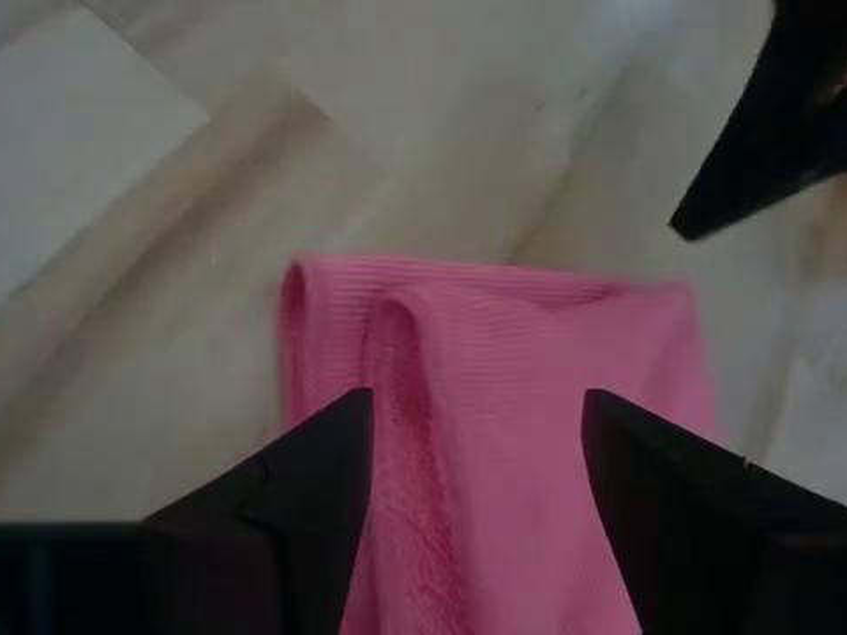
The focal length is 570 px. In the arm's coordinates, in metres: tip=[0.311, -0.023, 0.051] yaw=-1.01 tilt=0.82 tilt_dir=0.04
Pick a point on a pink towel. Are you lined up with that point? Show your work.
Pink towel: pixel (480, 344)
Going straight down, the gripper lands at: (393, 450)
Gap right in the image ~ 0.022 m
Gap up in the image ~ 0.029 m
Image right, in the arm's axes = (cos(yaw), sin(yaw)) = (cos(-1.01), sin(-1.01)) = (0.532, -0.847)
Image up, in the arm's axes = (-sin(yaw), cos(yaw)) = (0.847, 0.532)
Move = gap right * image right + gap up * image up = 0.022 * (0.532, -0.847) + 0.029 * (0.847, 0.532) = (0.036, -0.003) m
Goal = tip + move = (0.311, -0.023) + (0.036, -0.003) = (0.347, -0.026) m
Length of the move = sqrt(0.036**2 + (-0.003)**2) = 0.036 m
Lined up (within 0.02 m)? 0.036 >= 0.02, so no
